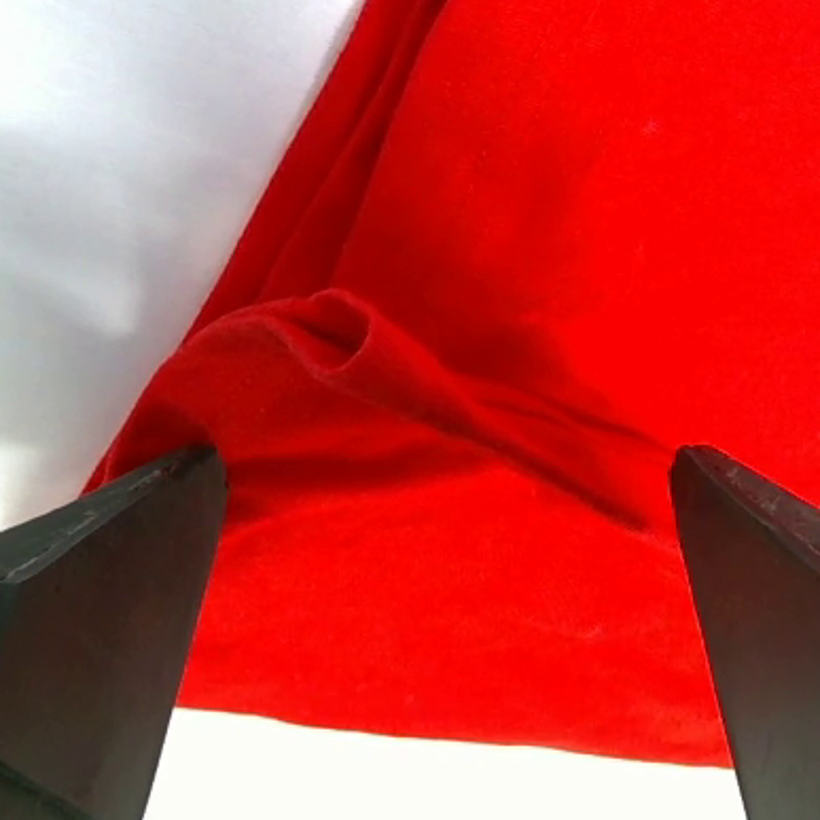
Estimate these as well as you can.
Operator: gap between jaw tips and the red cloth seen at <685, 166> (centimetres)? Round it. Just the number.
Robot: 7
